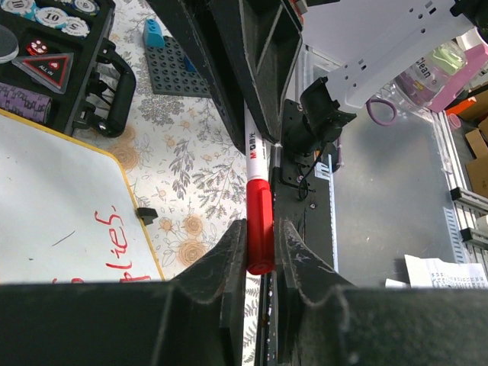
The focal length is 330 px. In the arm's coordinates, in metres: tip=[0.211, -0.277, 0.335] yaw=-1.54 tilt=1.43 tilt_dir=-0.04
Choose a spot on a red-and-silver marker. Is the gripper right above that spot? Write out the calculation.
Red-and-silver marker: at (259, 196)
Going straight down, the gripper lands at: (264, 227)
Gap right in the picture ≈ -0.007 m
Gap up in the picture ≈ 0.011 m
Picture right, in the arm's axes = (cos(yaw), sin(yaw)) = (cos(-1.54), sin(-1.54)) = (0.031, -1.000)
Picture up, in the arm's axes = (-sin(yaw), cos(yaw)) = (1.000, 0.031)
Move = gap right · picture right + gap up · picture up = -0.007 · (0.031, -1.000) + 0.011 · (1.000, 0.031) = (0.011, 0.007) m
Target = tip + move = (0.211, -0.277) + (0.011, 0.007) = (0.222, -0.270) m
Length of the move = √(0.011² + 0.007²) = 0.013 m
Lined up (within 0.02 m)? 0.013 < 0.02, so yes
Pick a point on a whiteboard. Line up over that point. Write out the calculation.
Whiteboard: at (59, 230)
Going straight down, the gripper lands at: (264, 227)
Gap right in the picture ≈ -0.106 m
Gap up in the picture ≈ 0.049 m
Picture right, in the arm's axes = (cos(yaw), sin(yaw)) = (cos(-1.54), sin(-1.54)) = (0.031, -1.000)
Picture up, in the arm's axes = (-sin(yaw), cos(yaw)) = (1.000, 0.031)
Move = gap right · picture right + gap up · picture up = -0.106 · (0.031, -1.000) + 0.049 · (1.000, 0.031) = (0.046, 0.108) m
Target = tip + move = (0.211, -0.277) + (0.046, 0.108) = (0.257, -0.169) m
Length of the move = √(0.046² + 0.108²) = 0.117 m
Lined up to begin with (within 0.02 m)? 0.117 ≥ 0.02, so no
